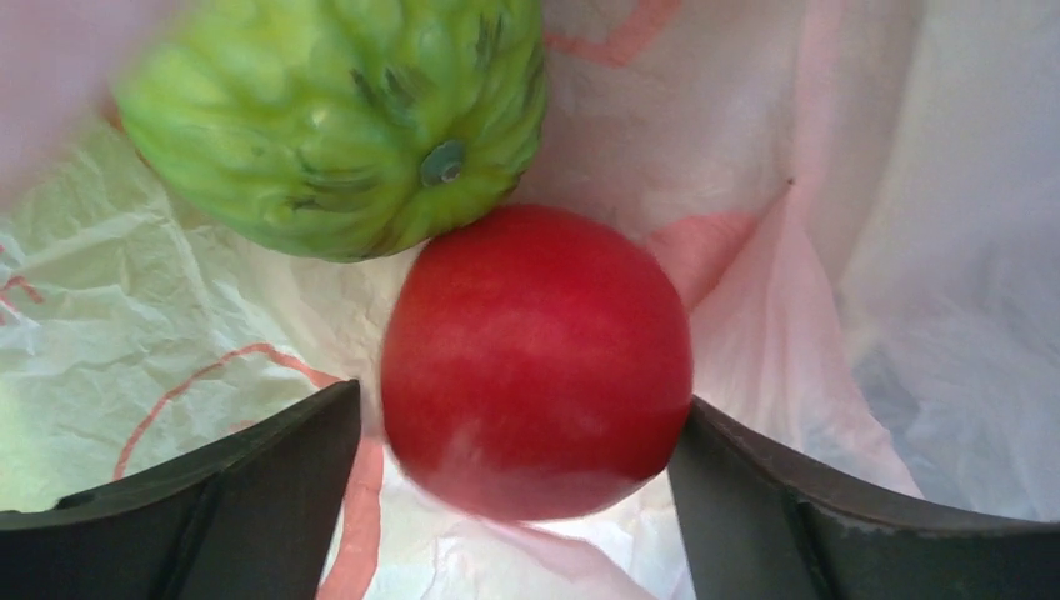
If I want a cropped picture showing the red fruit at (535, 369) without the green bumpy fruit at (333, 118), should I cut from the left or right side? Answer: Left.
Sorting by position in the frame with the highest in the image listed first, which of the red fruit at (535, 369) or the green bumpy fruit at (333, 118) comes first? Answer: The green bumpy fruit.
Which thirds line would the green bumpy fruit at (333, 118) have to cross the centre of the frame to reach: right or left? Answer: Right.
